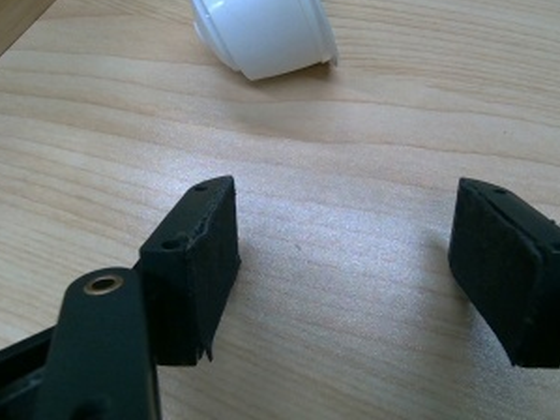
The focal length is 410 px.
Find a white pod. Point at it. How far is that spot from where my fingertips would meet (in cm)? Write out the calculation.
Where the fingertips would meet: pixel (344, 218), depth ≈ 11.2 cm
White pod: pixel (261, 17), depth ≈ 11.5 cm
Ahead = object depth − fingertip depth = 11.5 − 11.2 = 0.3 cm
Right of the fingertips ≈ -2.3 cm
Down from the fingertips ≈ -5.6 cm
Straight-line distance = √(ahead² + right² + down²) = √(0.3² + (-2.3)² + (-5.6)²) = 6.1 cm
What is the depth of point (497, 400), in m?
0.093
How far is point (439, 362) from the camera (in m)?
0.096
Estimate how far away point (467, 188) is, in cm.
8.5
